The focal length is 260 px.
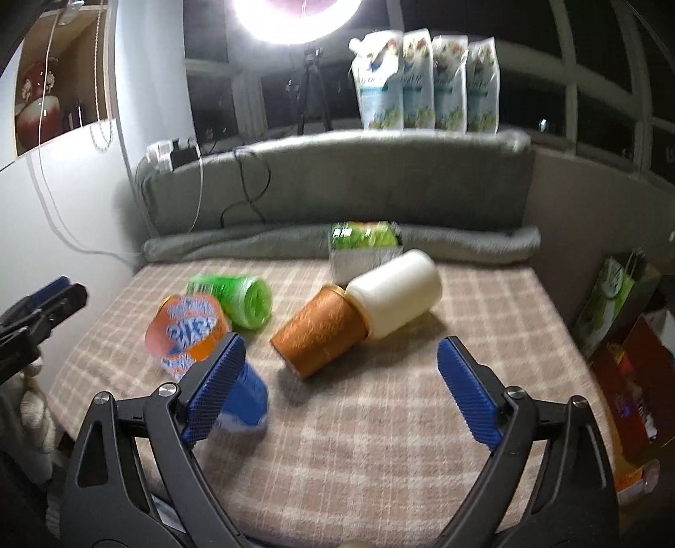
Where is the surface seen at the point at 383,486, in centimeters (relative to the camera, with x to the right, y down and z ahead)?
(3.4, 17.0, 14.4)

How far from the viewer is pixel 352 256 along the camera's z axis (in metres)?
0.326

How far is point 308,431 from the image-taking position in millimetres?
194

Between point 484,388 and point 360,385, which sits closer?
point 484,388

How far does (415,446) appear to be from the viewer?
17.0 cm

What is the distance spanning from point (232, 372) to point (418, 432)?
0.171m

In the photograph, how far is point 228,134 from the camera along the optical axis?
3.324 feet

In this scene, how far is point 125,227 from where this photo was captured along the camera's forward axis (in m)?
0.480

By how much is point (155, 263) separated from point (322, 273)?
0.424 m

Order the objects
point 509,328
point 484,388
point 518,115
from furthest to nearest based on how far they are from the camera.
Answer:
point 518,115 > point 509,328 > point 484,388

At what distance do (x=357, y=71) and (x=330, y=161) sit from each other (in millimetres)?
240

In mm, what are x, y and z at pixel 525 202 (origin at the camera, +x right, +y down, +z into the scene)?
(325, -111, 356)

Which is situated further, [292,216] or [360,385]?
[292,216]

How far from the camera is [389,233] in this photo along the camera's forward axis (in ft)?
1.095

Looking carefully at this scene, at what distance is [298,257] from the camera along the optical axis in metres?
0.449

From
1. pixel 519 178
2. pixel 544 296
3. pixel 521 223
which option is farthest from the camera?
pixel 521 223

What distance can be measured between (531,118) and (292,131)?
45.08 inches

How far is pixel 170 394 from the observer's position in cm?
6.3

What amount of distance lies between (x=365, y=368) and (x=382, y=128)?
418 mm

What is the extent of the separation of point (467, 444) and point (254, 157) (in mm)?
491

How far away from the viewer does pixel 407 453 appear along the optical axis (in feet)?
0.545

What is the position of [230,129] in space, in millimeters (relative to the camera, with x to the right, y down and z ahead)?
(-500, -635, 1005)
